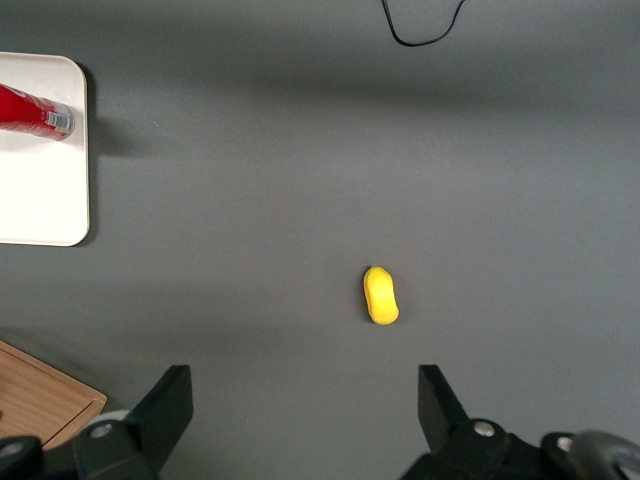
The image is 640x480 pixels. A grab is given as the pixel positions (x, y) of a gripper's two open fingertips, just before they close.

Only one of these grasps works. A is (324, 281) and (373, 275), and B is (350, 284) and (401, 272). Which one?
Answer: B

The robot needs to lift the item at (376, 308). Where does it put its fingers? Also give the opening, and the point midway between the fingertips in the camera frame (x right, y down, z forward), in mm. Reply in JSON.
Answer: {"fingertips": [[358, 297], [398, 290]], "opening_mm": 60, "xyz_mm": [80, 80, 576]}

